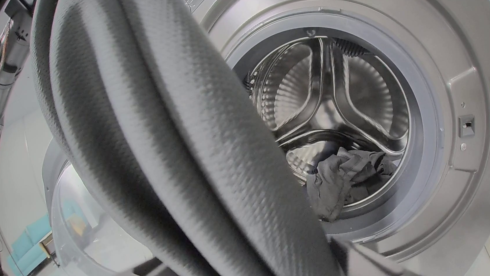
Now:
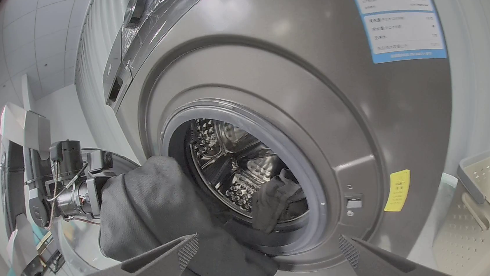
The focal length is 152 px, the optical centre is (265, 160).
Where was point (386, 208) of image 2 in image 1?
out of view
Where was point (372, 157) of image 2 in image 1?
[474, 69]
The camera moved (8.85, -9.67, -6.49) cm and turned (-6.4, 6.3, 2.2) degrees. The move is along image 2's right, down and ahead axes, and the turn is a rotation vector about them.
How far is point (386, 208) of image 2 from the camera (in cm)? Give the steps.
Match in image 1: out of view, so can't triangulate
Estimated depth: about 13.5 cm
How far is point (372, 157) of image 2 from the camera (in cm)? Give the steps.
Match in image 1: (474, 69)
Lens distortion: too large to triangulate
Estimated depth: about 12.2 cm
